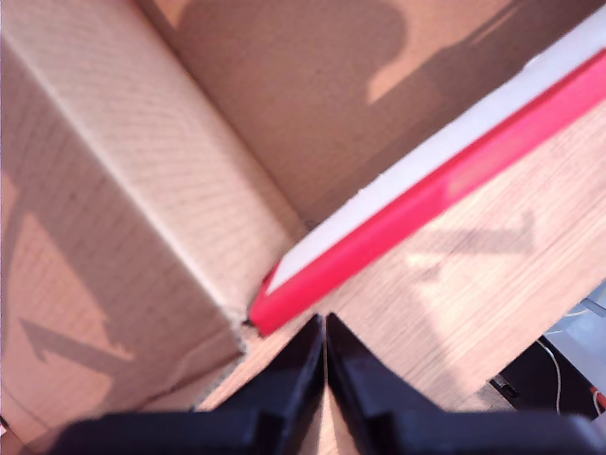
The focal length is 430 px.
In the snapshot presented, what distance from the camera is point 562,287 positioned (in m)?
0.198

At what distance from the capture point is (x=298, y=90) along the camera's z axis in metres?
0.191

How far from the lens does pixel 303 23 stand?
18.5 cm

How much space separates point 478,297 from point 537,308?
0.027m

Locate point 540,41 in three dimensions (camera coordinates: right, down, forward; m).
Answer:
(0.094, -0.081, 0.179)

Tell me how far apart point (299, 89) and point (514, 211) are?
111mm

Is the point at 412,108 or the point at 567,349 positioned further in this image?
the point at 567,349

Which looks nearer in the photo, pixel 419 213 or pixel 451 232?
pixel 419 213

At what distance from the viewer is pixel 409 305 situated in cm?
20.5

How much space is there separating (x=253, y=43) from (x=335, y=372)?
0.486 ft

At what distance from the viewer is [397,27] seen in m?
0.182

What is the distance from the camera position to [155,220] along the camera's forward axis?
0.079 metres

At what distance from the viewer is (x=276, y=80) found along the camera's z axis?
19.1cm

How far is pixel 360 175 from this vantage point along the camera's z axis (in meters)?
0.194

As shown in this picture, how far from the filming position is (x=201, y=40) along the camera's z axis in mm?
190

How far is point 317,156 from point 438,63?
6.5 centimetres

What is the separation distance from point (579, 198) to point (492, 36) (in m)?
0.080

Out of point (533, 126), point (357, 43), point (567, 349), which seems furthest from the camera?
point (567, 349)

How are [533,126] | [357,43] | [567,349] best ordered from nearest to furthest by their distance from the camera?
[533,126], [357,43], [567,349]

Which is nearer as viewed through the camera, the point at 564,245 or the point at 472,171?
the point at 472,171

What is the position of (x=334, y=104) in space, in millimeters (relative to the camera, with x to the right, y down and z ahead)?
(9, -59, 191)

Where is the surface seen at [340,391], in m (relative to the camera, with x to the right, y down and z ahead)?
(0.006, 0.036, 0.100)

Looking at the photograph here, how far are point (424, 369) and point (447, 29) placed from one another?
6.07 inches
